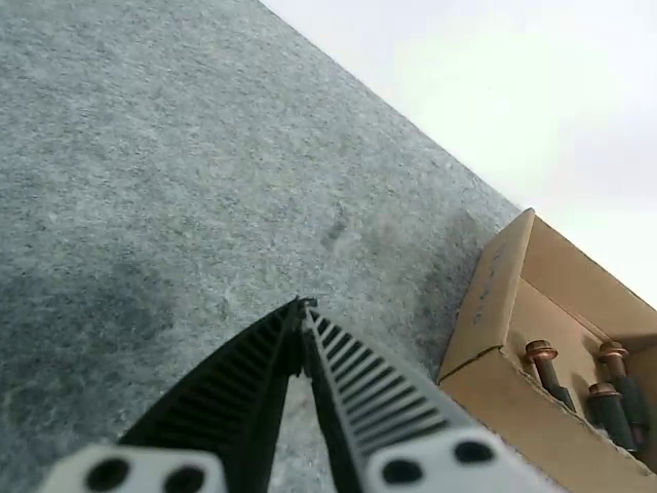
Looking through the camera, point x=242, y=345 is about 10.9 centimeters away.
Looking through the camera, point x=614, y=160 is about 39.3 centimeters away.
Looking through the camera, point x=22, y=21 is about 28.9 centimeters away.
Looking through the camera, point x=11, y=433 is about 15.6 centimeters away.
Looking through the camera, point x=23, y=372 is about 17.0 centimeters away.
